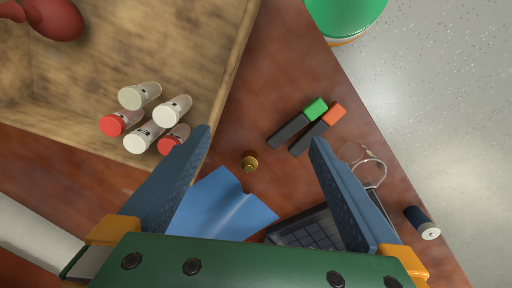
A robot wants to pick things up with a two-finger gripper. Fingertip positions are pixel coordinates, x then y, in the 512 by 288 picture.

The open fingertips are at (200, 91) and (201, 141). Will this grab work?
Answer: No

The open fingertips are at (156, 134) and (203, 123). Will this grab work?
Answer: No

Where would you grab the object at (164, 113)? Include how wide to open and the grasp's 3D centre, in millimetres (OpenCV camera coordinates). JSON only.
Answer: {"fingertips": [[160, 94], [187, 124]], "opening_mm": 52, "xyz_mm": [-114, -47, 287]}

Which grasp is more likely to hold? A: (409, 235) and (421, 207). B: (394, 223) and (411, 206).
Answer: A

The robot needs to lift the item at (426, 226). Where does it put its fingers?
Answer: [[407, 228], [434, 215]]

